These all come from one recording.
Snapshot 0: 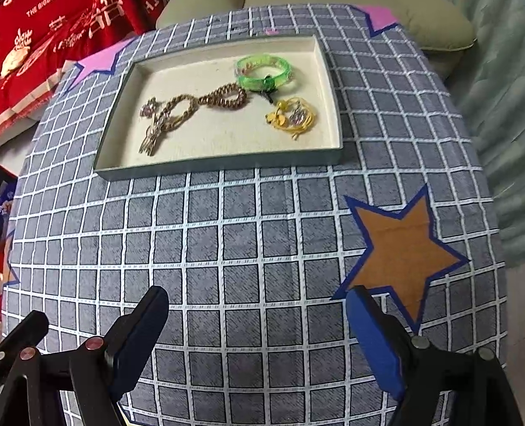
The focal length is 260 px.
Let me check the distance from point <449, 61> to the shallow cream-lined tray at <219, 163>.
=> about 84.4 cm
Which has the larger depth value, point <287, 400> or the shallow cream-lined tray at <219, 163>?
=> the shallow cream-lined tray at <219, 163>
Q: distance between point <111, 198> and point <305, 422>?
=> about 33.6 cm
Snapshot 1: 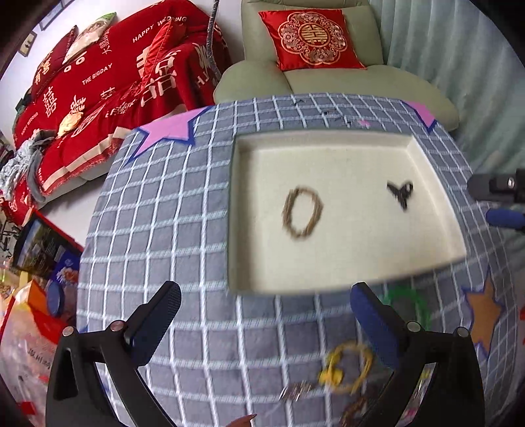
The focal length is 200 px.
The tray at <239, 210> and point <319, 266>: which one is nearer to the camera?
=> point <319, 266>
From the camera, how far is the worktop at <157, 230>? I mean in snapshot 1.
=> about 24.0 cm
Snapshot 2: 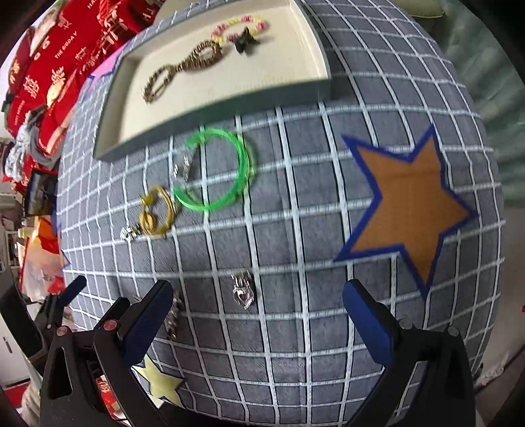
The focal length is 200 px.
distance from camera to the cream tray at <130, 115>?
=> about 21.2 cm
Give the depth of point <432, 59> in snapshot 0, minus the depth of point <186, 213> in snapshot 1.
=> 33.0 cm
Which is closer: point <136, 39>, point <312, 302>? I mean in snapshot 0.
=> point <312, 302>
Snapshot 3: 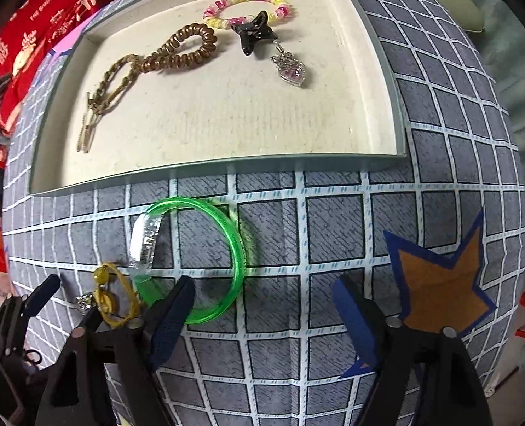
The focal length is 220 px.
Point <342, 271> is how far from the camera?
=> about 11.0 cm
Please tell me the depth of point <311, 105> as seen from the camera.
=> about 11.3 cm
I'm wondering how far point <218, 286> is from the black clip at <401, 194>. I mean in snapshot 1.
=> about 24.2 cm
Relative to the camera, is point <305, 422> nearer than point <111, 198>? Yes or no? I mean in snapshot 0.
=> yes
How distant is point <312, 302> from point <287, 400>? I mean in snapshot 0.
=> about 10.0 cm
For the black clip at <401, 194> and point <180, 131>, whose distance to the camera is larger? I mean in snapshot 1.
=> point <180, 131>
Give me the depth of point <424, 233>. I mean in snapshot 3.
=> about 10.5 cm
